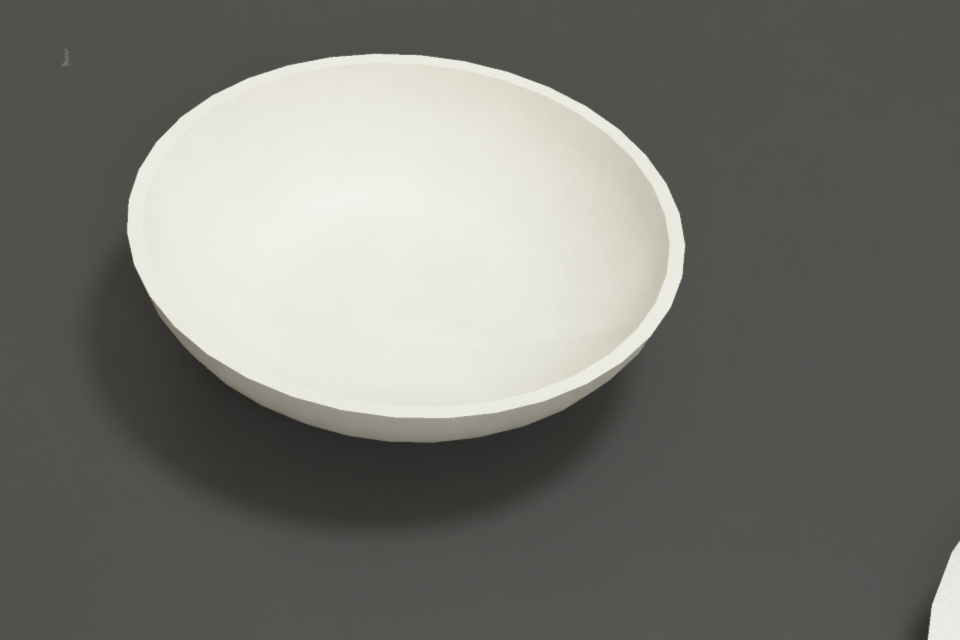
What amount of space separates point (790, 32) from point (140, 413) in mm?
197

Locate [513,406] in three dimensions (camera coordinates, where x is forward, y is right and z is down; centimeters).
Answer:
(50.7, 0.6, 1.6)

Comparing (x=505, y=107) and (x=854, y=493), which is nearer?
(x=854, y=493)

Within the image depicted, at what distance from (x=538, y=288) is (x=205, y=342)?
8.4cm

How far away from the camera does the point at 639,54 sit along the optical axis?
636mm

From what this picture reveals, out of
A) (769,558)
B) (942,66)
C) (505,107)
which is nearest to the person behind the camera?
(769,558)

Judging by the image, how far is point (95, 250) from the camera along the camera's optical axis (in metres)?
0.571

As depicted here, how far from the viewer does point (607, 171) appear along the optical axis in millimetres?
570

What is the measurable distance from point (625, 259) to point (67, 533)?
0.417 feet

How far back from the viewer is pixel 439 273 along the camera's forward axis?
56.8 centimetres

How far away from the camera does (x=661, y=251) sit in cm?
54.8

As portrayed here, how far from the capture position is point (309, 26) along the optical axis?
634 mm

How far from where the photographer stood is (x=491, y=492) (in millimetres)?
529

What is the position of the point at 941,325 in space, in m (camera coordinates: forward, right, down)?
(0.575, 0.096, 0.001)

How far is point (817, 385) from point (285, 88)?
12.6 cm

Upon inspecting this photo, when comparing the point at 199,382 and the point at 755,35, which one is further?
the point at 755,35

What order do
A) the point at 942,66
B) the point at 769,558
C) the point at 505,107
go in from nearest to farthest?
the point at 769,558 < the point at 505,107 < the point at 942,66

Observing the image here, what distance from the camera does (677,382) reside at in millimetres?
556

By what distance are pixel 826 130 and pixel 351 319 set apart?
13.0cm

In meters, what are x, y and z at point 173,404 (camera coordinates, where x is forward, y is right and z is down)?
(0.539, -0.060, 0.016)

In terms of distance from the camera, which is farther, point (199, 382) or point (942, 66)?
point (942, 66)

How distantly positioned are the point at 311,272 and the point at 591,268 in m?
0.057

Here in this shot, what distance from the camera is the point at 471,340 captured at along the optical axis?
55.4 cm
